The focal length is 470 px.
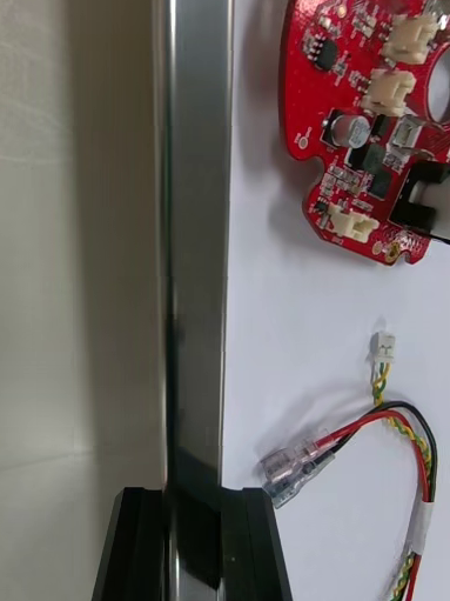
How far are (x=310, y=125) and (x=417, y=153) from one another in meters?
0.037

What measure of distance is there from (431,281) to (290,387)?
0.058m

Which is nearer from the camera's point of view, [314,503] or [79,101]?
[79,101]

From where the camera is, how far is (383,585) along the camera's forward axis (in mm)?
206

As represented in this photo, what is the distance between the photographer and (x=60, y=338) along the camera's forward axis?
102 mm

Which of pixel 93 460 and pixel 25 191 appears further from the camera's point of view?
pixel 93 460

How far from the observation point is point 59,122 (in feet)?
0.285

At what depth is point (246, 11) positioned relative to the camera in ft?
0.318

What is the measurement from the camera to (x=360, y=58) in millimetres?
107

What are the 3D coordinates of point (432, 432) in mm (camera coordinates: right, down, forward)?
(78, 50, 182)

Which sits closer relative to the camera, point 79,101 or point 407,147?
point 79,101

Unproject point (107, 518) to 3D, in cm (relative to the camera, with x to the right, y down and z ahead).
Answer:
(-3.1, 5.7, 12.3)

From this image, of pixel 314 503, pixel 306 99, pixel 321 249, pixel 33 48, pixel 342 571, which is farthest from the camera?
pixel 342 571

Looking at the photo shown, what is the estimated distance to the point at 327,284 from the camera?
13.4 centimetres

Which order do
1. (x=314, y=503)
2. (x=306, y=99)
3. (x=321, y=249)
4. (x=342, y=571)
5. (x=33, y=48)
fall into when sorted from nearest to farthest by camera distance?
(x=33, y=48)
(x=306, y=99)
(x=321, y=249)
(x=314, y=503)
(x=342, y=571)

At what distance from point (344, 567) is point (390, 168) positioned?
0.152 metres

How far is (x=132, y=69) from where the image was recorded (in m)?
0.089

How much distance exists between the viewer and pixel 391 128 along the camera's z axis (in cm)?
11.9

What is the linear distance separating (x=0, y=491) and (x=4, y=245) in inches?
2.36

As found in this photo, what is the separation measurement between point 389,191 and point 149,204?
0.066 meters

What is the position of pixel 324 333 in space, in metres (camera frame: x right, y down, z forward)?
(0.029, 0.010, 0.140)

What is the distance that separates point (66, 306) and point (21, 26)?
0.181ft

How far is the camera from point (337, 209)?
120 mm
